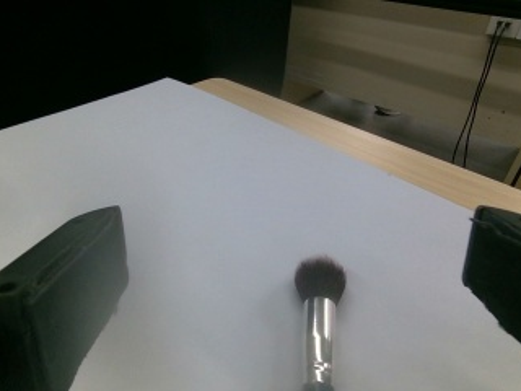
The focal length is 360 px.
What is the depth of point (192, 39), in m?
1.006
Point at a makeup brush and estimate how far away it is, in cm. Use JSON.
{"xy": [319, 274], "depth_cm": 22.4}
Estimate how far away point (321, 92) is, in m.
2.167
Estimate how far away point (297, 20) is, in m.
1.582
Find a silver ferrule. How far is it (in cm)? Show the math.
Position in the image: (319, 307)
Endpoints: (305, 339), (331, 340)
Size in pixels = √((331 - 305)² + (340 - 339)²) = 26 px
Actual size ≈ 1.5 cm
Depth = focal length × actual size / size in pixels = 360 × 1.5 / 26 = 20.8 cm
